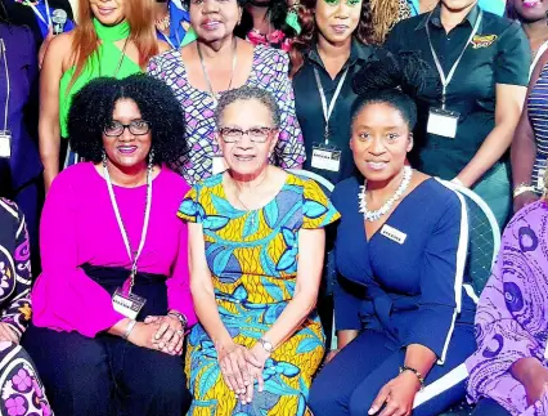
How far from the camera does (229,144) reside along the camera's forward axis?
8.58ft

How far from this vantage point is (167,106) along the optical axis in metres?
2.86

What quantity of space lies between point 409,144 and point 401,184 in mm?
126

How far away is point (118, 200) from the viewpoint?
2672 millimetres

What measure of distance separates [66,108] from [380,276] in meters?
1.33

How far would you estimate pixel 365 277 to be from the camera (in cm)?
266

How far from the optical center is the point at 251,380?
2.48 meters

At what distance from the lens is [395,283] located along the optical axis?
2.60 m

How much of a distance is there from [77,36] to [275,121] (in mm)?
924

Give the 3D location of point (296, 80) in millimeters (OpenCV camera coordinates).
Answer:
(81, -478, 3185)

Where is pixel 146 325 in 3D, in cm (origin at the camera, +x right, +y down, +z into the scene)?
(-40, 37, 259)

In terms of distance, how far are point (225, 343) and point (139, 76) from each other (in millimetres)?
968

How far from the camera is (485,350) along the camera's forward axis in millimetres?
2460

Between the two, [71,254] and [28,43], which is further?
[28,43]

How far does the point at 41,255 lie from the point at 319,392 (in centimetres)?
98

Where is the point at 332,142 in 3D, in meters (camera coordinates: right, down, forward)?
(0.21, -0.24, 3.10)

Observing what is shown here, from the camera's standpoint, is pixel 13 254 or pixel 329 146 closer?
pixel 13 254

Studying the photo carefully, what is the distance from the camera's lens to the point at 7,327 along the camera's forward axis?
2.36 metres

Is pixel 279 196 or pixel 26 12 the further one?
pixel 26 12

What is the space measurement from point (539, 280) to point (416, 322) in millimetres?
374

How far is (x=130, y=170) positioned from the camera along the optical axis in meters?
2.70
